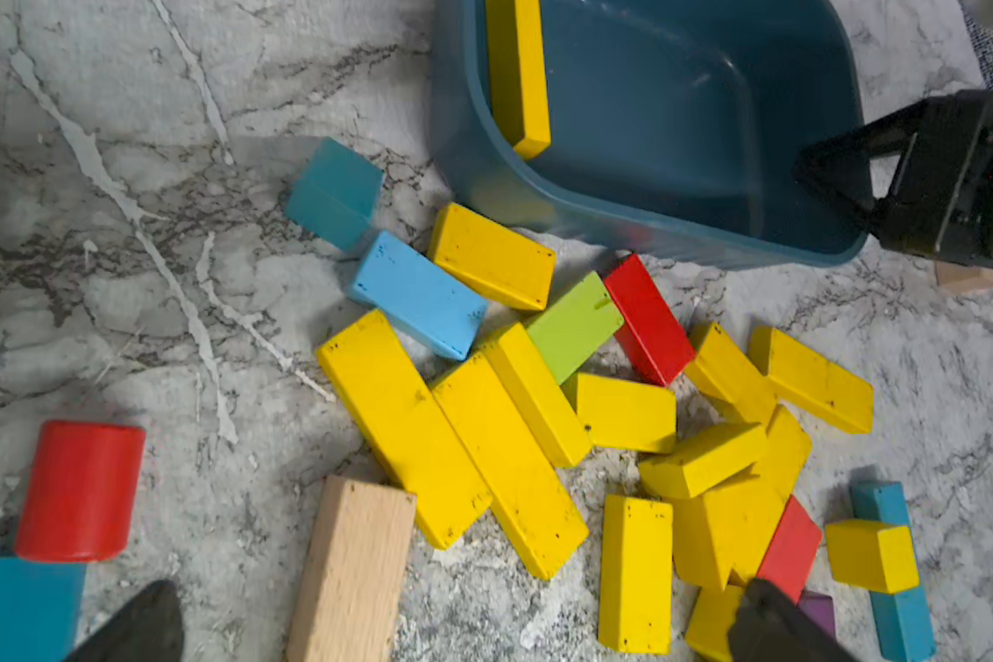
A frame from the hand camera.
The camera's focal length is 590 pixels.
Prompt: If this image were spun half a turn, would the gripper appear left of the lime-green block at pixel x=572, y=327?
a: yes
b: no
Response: b

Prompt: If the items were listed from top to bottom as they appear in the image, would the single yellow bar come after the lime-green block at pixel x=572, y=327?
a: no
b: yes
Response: a

